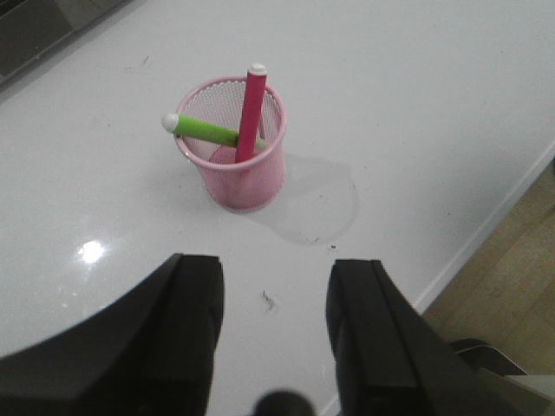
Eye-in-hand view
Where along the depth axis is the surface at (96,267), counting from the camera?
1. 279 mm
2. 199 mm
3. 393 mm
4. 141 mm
3

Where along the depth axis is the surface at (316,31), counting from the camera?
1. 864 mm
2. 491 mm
2

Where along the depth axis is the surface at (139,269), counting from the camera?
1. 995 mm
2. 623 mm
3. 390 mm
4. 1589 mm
3

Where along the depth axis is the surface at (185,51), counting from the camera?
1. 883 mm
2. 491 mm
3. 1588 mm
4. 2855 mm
2

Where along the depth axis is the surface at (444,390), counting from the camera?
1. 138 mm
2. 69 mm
2

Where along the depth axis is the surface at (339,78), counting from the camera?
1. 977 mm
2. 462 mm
2

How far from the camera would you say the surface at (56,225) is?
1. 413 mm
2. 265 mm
1

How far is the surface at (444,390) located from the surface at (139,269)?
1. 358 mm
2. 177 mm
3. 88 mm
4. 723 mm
1

